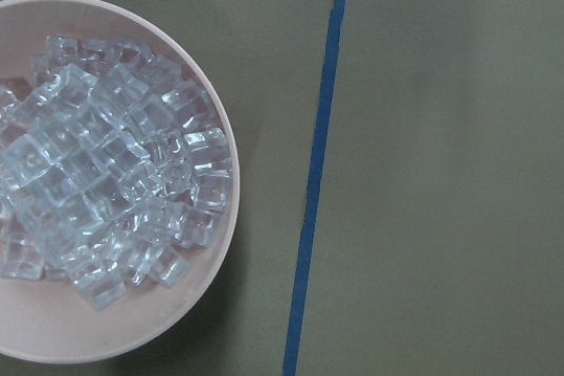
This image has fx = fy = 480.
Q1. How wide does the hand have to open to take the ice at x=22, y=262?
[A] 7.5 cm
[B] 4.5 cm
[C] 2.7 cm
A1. [C] 2.7 cm

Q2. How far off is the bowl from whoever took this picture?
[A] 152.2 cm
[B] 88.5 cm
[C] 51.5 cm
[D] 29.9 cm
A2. [D] 29.9 cm

